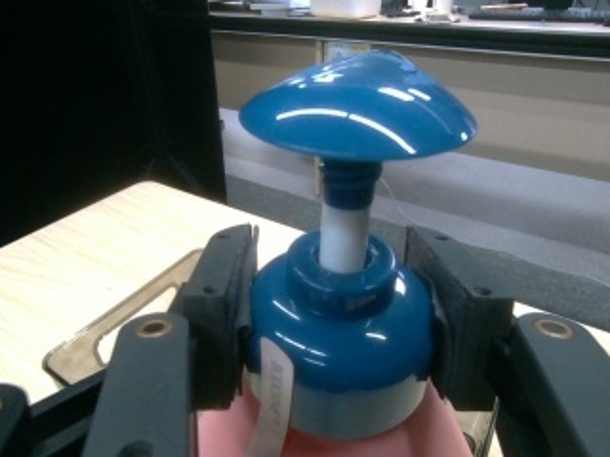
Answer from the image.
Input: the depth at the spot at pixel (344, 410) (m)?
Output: 0.073 m
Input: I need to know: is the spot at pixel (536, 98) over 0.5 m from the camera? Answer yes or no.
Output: Yes
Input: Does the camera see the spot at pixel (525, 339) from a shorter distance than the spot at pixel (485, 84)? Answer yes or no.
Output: Yes
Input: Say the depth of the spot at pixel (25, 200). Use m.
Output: 1.078 m
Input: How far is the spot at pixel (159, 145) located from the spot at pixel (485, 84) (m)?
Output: 1.138 m
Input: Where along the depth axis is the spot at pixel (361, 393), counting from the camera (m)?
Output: 0.072 m
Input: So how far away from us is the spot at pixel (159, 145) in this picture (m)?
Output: 1.456 m
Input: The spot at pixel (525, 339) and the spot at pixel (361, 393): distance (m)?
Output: 0.028 m
